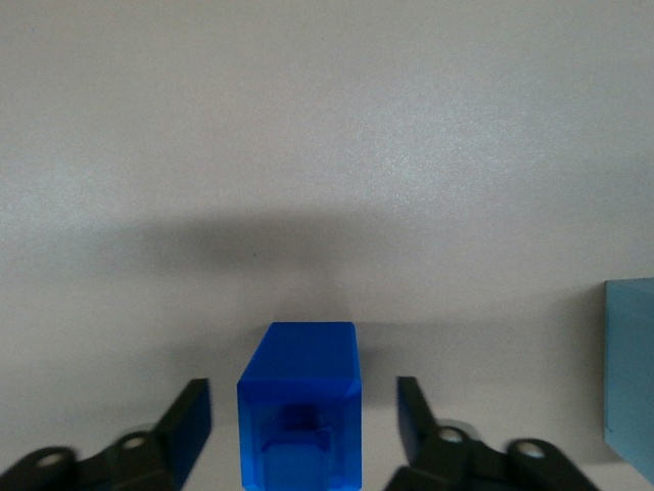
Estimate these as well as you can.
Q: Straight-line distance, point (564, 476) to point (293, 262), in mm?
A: 147
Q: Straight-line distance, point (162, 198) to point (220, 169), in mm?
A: 34
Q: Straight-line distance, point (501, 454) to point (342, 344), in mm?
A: 87
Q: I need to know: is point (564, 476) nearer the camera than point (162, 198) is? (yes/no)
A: yes
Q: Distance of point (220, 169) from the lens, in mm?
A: 201
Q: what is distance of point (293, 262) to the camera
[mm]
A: 206
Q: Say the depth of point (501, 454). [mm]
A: 101
